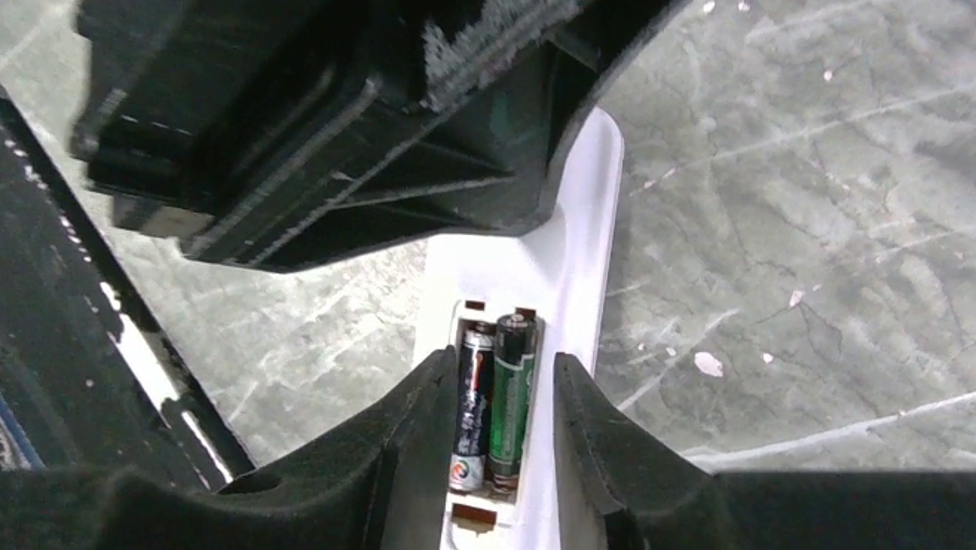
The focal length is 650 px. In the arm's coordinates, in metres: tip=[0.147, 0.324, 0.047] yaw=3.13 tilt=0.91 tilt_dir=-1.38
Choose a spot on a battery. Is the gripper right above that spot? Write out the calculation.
Battery: at (517, 329)
Spot straight below the gripper: (519, 360)
Gap right in the picture ≈ 0.000 m
Gap up in the picture ≈ 0.007 m
Picture right, in the arm's axes = (cos(yaw), sin(yaw)) = (cos(3.13), sin(3.13)) = (-1.000, 0.012)
Picture up, in the arm's axes = (-sin(yaw), cos(yaw)) = (-0.012, -1.000)
Move = gap right * picture right + gap up * picture up = 0.000 * (-1.000, 0.012) + 0.007 * (-0.012, -1.000) = (0.000, -0.007) m
Target = tip + move = (0.147, 0.324) + (0.000, -0.007) = (0.147, 0.317) m
Distance to move = sqrt(0.000^2 + (-0.007)^2) = 0.007 m
Lined up (within 0.02 m)? 0.007 < 0.02, so yes
